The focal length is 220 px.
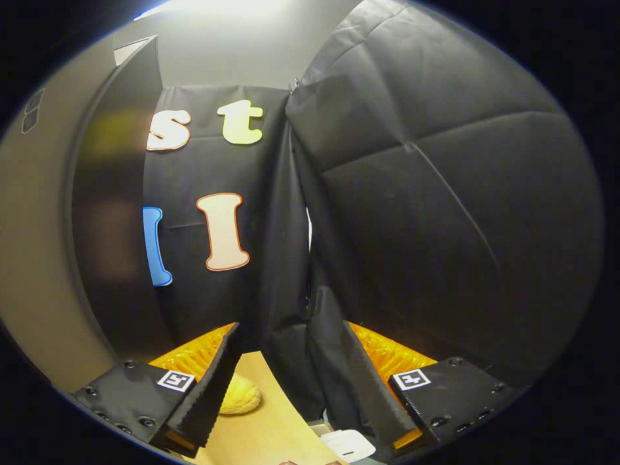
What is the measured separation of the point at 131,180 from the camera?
1.027 feet

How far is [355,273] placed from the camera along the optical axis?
1.734 feet

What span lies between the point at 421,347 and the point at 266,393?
46.9cm

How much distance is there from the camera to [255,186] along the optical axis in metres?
0.75

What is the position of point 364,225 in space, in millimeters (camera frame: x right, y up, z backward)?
(119, 17, -447)

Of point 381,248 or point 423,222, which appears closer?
point 423,222

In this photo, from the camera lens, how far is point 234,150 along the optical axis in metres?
0.70

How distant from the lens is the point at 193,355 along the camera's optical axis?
0.272 feet

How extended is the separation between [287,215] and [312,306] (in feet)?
1.38

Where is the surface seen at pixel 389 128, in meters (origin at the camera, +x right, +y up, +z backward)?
(0.147, 0.212, -0.320)

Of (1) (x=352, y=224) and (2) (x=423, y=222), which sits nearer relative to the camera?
(2) (x=423, y=222)

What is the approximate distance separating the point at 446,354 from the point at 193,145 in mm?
972

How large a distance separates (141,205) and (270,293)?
58.6 cm

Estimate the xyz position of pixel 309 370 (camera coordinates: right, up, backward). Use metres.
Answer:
(0.012, -0.702, -0.760)

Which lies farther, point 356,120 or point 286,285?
point 286,285

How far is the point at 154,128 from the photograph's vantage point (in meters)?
0.51

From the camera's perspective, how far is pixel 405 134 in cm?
29.3

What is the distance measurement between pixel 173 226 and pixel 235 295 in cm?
36.3

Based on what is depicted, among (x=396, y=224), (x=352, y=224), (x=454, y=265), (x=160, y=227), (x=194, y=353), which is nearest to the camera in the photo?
(x=194, y=353)

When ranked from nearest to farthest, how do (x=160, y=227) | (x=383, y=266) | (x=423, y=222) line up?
(x=423, y=222)
(x=383, y=266)
(x=160, y=227)

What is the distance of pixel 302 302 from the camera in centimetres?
79.7

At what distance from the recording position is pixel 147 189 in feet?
1.76

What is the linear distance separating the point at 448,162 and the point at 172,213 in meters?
0.75
